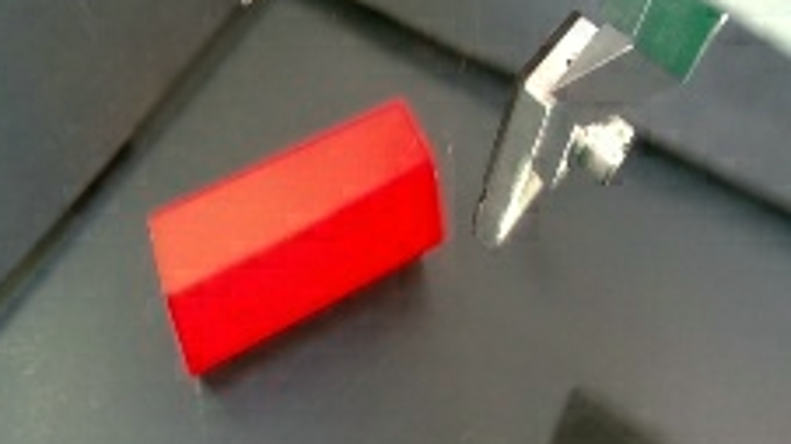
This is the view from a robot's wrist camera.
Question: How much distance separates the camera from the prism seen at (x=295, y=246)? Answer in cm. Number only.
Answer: 18.8

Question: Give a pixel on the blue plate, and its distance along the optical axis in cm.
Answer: blue plate not visible

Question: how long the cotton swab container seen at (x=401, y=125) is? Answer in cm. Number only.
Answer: no cotton swab container in view

